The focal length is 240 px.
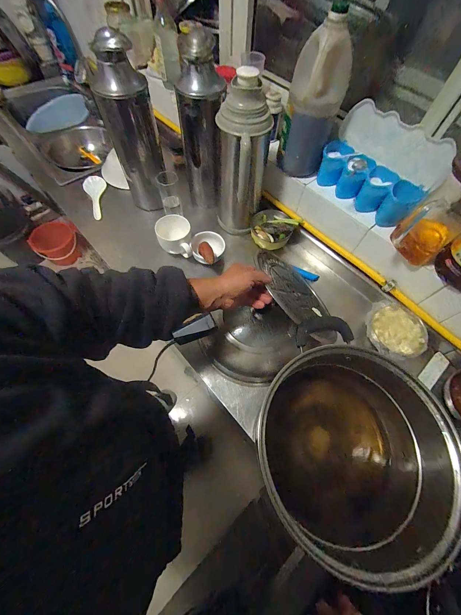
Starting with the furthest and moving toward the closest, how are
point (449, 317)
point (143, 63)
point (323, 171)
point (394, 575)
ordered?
point (143, 63) > point (323, 171) > point (449, 317) > point (394, 575)

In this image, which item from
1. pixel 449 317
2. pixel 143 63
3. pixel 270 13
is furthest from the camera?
pixel 143 63

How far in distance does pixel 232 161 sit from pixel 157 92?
0.545 m

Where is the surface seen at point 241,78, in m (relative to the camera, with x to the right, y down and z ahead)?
(0.022, -0.450, 0.472)

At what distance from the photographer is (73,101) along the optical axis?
110.4 cm

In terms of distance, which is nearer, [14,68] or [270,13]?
[270,13]

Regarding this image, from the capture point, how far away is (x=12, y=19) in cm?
92.0

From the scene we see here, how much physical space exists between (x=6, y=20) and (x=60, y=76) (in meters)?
0.194

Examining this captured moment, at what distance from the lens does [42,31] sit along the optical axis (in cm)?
98.1

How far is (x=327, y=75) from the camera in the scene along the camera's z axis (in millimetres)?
461

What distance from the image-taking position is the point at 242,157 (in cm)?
56.2

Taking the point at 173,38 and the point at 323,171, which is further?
the point at 173,38

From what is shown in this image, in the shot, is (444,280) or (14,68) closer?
(444,280)

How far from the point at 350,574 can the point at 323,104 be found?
2.567 ft

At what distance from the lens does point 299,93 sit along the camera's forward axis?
1.664 feet

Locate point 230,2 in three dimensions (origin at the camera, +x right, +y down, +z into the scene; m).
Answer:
(0.003, -0.892, 0.700)

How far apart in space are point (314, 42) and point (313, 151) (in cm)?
18.7

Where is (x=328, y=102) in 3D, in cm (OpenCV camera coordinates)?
(20.9, -43.3, 50.3)

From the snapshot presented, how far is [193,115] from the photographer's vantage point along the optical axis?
0.608 m

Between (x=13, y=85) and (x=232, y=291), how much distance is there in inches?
59.34

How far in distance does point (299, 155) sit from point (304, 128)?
0.183 ft

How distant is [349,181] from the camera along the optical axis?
582mm

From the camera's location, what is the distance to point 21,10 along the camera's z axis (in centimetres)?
93.9
